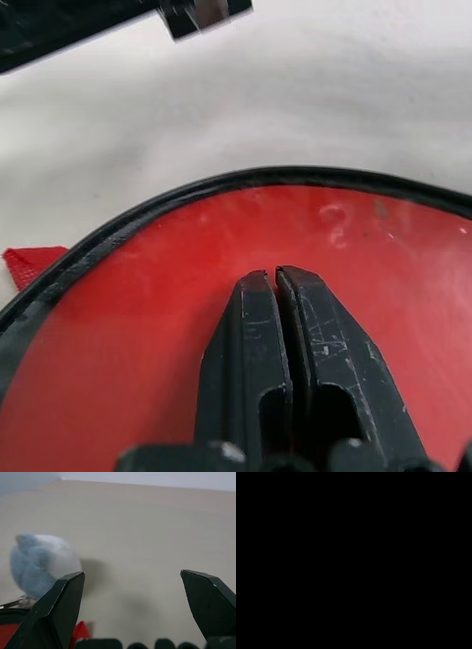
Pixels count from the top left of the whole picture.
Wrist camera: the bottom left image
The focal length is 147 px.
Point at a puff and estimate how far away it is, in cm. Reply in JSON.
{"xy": [40, 564], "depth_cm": 12.6}
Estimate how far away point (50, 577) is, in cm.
13.6
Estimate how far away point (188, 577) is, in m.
0.093
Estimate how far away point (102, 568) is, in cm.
21.5
